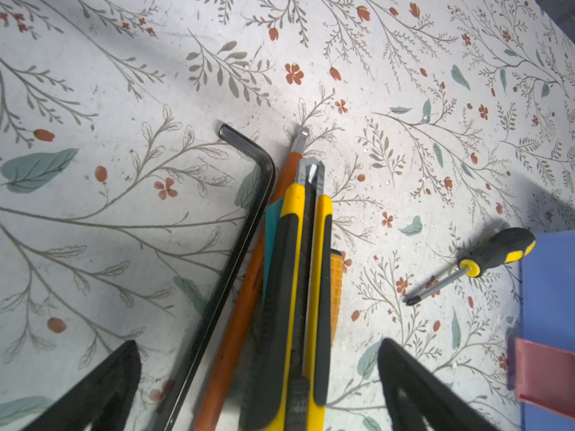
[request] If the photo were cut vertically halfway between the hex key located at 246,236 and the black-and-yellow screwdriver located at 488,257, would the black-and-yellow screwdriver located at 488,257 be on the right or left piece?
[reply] right
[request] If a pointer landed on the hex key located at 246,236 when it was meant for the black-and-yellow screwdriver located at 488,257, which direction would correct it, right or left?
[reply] right
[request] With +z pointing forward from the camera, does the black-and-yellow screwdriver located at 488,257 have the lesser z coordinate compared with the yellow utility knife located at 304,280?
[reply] no
